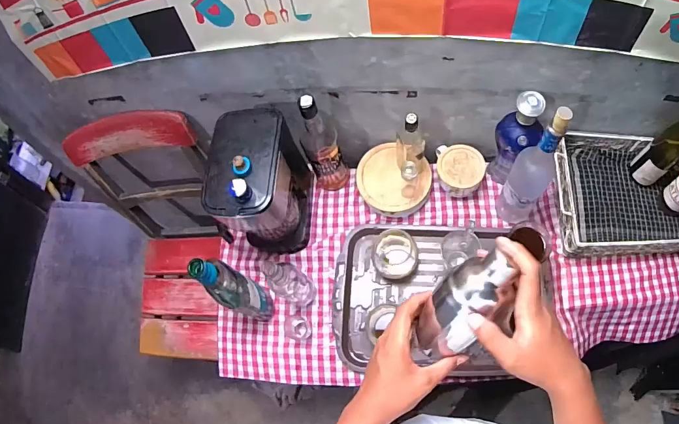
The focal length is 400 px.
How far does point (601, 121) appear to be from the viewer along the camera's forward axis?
683mm

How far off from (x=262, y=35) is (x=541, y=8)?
433 mm

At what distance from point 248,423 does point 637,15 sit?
1713 mm

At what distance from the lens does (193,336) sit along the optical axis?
114.0cm

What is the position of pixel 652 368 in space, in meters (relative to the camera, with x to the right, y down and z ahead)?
(1.098, 0.622, 1.071)

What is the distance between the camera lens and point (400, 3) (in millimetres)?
511

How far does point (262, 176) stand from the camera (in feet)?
2.194

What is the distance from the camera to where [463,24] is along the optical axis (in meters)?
0.524

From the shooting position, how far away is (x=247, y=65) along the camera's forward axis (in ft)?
2.252

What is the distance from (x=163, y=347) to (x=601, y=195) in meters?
1.273

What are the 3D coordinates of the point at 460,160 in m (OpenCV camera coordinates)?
(0.249, -0.106, 0.801)

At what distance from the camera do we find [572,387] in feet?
1.027

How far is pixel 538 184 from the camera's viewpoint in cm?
65.8

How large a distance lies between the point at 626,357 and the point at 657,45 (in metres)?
1.174

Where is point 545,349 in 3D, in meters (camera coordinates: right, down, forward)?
(0.182, 0.132, 0.321)

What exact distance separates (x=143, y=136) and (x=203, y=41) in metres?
0.370

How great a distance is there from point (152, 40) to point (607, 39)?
0.775m

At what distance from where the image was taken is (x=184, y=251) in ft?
4.155
